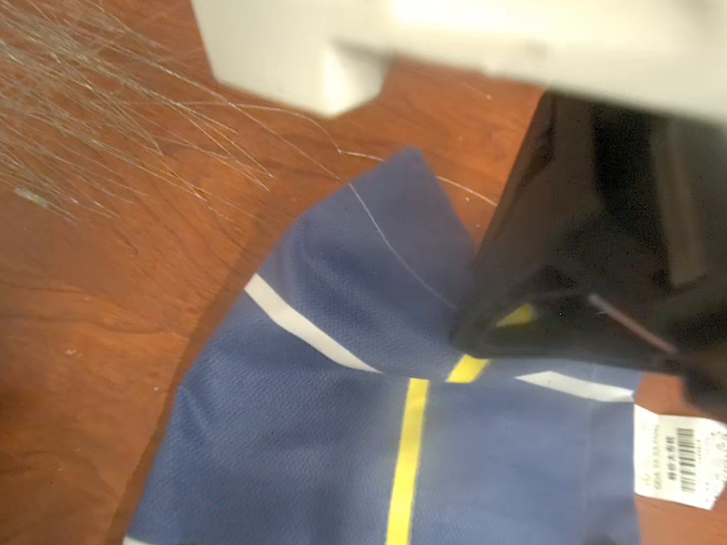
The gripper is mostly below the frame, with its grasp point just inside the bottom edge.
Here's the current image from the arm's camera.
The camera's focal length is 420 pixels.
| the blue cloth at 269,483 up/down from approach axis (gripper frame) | Down 5.1 cm |
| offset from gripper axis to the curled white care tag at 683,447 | Right 13.7 cm, down 6.1 cm |
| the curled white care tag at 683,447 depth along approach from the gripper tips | 9.0 cm |
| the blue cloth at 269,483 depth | 17.3 cm |
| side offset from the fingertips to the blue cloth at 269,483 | Left 5.4 cm |
